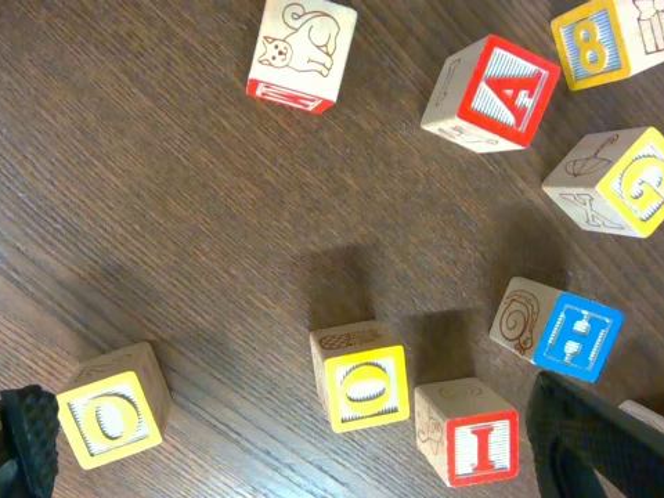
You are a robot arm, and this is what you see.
Prompt: If the photo is trimmed a little at a time from the top, which of the block at <491, 94> or the yellow cube at <356, 352> gets cut off first?
Response: the block

Prompt: If someone pokes the left side of the block at <491, 94> from the camera's perspective, does it slide farther or closer with respect to the yellow cube at <356, 352>?
Response: farther

Prompt: Should someone push the block at <491, 94> rightward, as the camera sees it, to bring it within the gripper's reach?
Response: no

